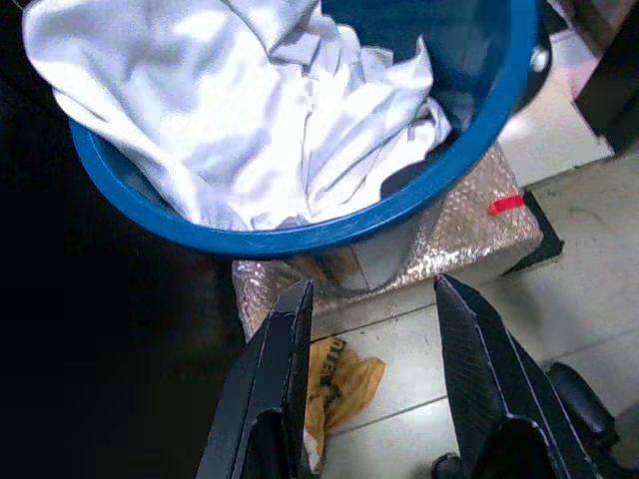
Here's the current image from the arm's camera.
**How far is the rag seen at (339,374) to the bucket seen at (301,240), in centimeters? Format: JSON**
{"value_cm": 52.2}

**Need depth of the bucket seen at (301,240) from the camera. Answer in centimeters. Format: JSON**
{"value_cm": 18.1}

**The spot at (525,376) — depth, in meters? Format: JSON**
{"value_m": 0.072}

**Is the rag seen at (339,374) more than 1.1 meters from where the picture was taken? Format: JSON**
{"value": false}

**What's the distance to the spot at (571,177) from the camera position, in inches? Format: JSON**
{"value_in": 28.9}

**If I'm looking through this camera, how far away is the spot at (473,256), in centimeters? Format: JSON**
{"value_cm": 44.3}

